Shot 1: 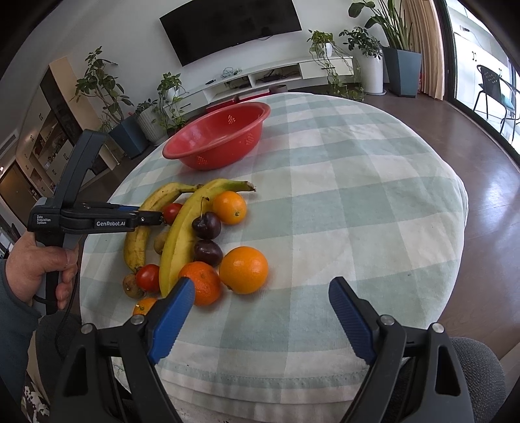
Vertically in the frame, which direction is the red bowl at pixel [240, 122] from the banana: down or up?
up
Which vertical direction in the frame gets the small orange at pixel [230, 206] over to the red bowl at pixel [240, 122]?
up
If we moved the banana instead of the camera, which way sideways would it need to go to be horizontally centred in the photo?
right
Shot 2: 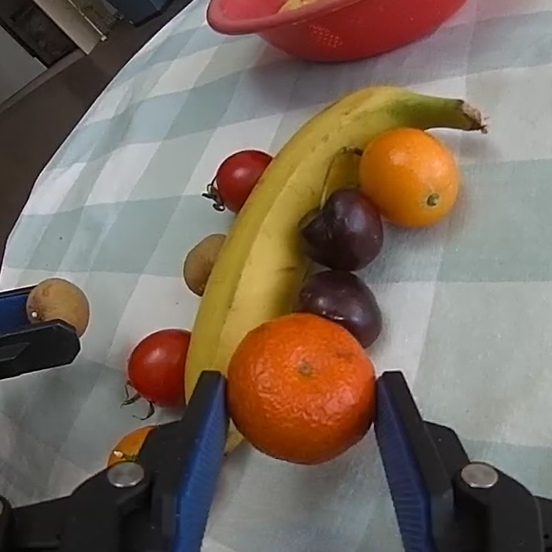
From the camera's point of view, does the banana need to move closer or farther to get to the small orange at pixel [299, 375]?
closer
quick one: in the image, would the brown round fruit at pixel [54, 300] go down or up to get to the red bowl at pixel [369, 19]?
up
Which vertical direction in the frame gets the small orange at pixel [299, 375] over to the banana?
up
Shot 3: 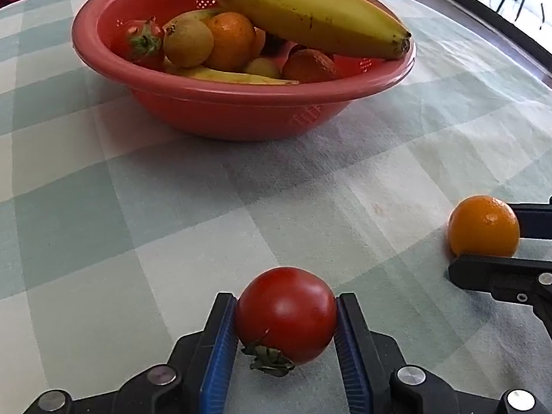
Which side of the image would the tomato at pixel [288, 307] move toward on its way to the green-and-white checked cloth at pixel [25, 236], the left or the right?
left
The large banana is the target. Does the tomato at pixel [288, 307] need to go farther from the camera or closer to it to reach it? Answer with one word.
farther
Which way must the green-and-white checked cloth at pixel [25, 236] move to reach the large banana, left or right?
right
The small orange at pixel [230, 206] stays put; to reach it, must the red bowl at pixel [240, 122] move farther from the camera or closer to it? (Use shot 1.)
closer
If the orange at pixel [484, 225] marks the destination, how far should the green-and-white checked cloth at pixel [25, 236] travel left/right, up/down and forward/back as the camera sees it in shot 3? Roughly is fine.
right by 0.21 meters, up by 0.00 meters, forward by 0.01 meters
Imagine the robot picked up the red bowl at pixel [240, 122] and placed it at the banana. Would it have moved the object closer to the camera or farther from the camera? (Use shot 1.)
closer
